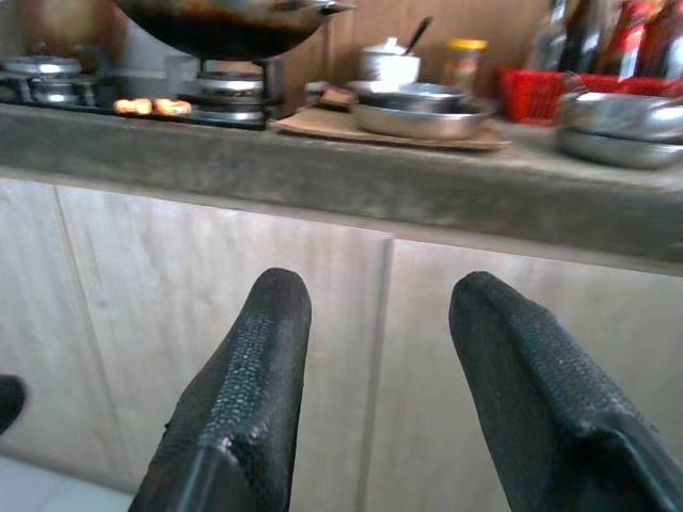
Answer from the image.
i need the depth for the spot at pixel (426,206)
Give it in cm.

47.7 centimetres

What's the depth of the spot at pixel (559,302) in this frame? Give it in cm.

48.5 centimetres

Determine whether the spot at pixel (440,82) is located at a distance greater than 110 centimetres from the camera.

no

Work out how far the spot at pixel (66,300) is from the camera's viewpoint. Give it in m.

0.706 metres

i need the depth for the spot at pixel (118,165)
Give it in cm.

56.1 centimetres

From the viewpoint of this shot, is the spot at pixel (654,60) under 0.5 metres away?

no

